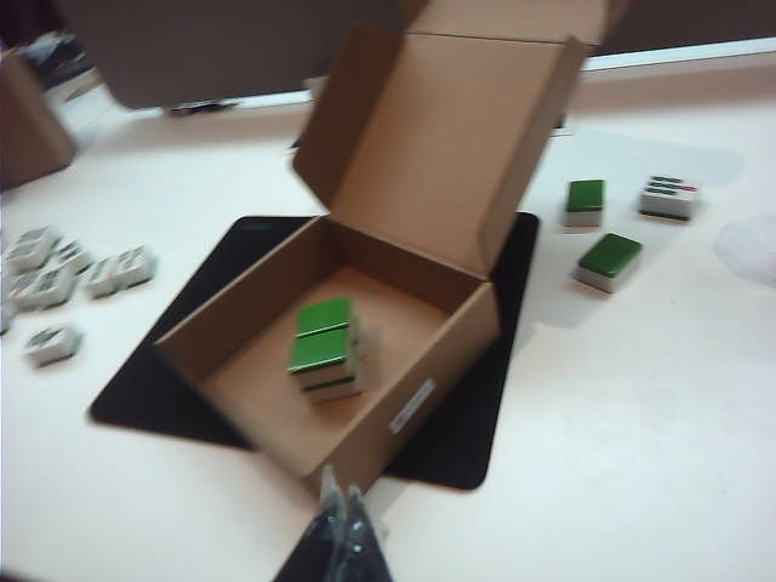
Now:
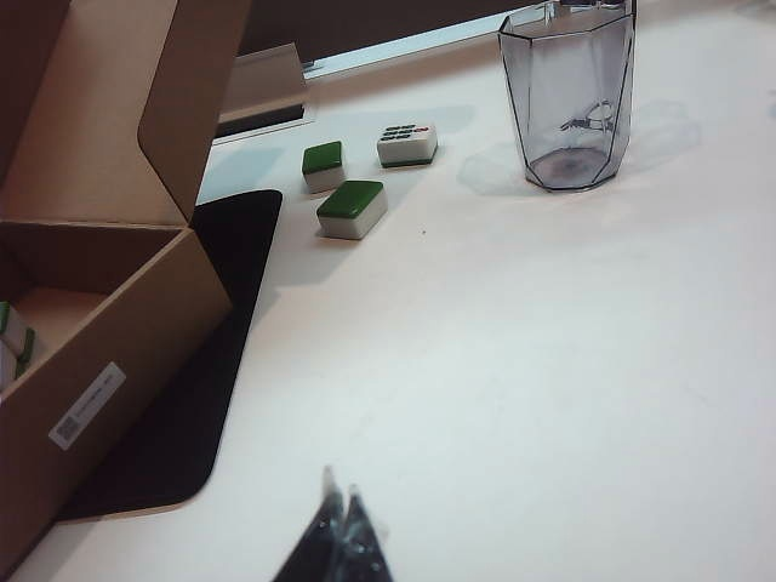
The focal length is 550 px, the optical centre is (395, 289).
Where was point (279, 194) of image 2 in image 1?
[537, 221]
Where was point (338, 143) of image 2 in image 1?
[601, 182]
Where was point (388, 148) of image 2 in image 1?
[652, 200]
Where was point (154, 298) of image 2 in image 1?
[459, 335]
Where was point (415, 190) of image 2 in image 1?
[670, 250]
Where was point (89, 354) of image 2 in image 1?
[419, 374]
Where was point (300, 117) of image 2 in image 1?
[559, 126]
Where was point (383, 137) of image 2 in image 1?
[649, 188]
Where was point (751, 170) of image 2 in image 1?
out of view
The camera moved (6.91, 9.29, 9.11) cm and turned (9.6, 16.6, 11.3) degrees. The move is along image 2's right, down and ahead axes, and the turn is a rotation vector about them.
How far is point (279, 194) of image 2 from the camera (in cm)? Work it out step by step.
Same point in image 1: (537, 221)
Lens distortion: small
Without the rotation = (537, 221) rotated by (-9.6, -16.6, -11.3) degrees = (368, 304)
Parallax in y = 304 - 194 = 110 px
Pixels from centre = 304 - 289 = 15 px
Depth = (focal length * move down - pixels from centre * move ahead) / parallax = (550 * 9.29 - 15 * 9.11) / 110 = (5109.5 - 136.65) / 110 = 4972.85 / 110 = 45.2 cm
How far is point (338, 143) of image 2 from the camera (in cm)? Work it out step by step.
Same point in image 1: (601, 182)
Lens distortion: small
Without the rotation = (601, 182) rotated by (-9.6, -16.6, -11.3) degrees = (417, 259)
Parallax in y = 259 - 143 = 116 px
Pixels from centre = 259 - 289 = -30 px
Depth = (focal length * move down - pixels from centre * move ahead) / parallax = (550 * 9.29 - (-30) * 9.11) / 116 = (5109.5 - (-273.3)) / 116 = 5382.8 / 116 = 46.4 cm
